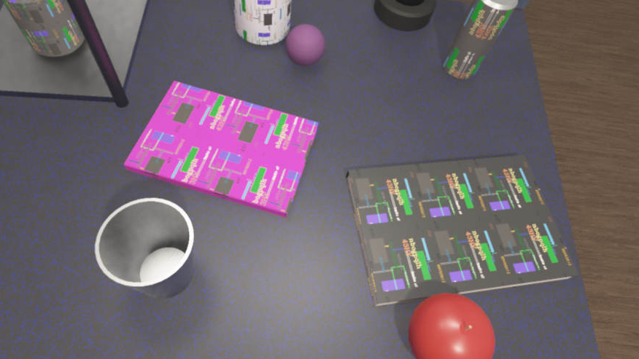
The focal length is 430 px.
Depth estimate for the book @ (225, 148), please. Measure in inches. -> 21 inches
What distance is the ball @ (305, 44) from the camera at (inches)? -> 23 inches
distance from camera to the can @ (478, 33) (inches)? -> 23 inches
